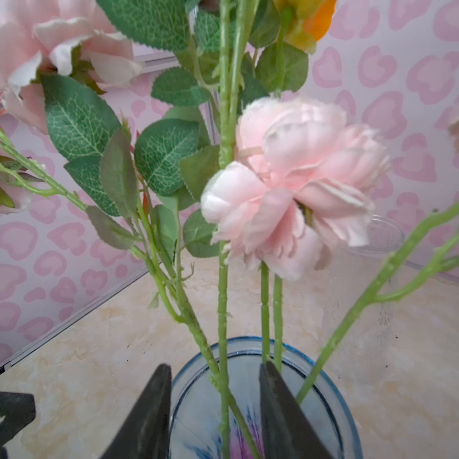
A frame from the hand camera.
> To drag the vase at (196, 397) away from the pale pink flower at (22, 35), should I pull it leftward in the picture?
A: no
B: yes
A
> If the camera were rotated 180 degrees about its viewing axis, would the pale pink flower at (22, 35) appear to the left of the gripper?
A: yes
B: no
B
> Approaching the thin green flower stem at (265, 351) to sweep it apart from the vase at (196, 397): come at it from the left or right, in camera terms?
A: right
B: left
B
